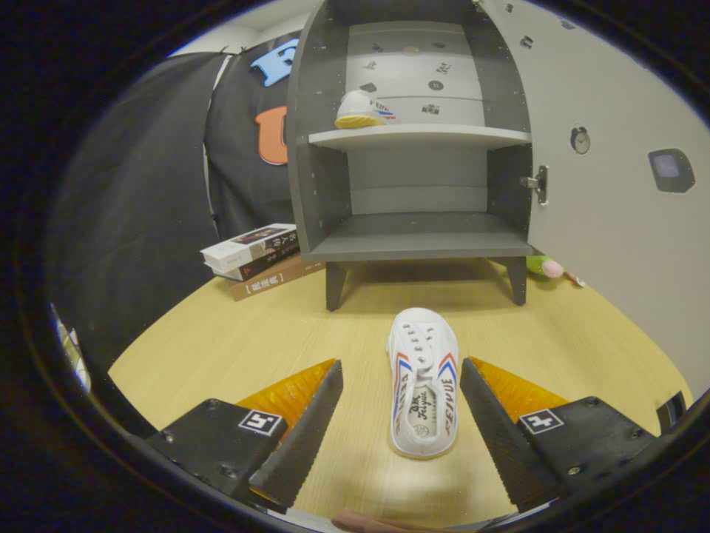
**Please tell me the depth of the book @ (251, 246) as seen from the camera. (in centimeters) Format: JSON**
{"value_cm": 53.2}

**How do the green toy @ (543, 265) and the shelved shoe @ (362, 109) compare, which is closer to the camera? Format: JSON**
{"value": "shelved shoe"}

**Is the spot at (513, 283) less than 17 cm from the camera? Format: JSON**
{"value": false}

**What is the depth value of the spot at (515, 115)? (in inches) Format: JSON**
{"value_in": 10.7}

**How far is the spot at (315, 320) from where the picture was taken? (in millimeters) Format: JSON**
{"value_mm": 413}

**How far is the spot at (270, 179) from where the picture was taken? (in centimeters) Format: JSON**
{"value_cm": 81.1}

